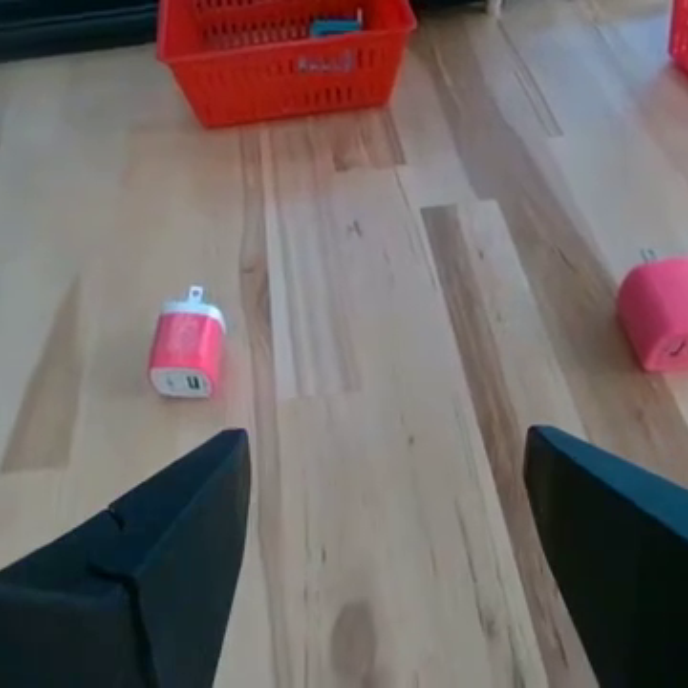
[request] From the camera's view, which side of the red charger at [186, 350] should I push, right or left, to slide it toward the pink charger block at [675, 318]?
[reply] left
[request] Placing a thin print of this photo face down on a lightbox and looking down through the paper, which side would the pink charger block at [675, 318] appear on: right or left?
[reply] left
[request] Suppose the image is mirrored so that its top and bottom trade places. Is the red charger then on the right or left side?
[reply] left
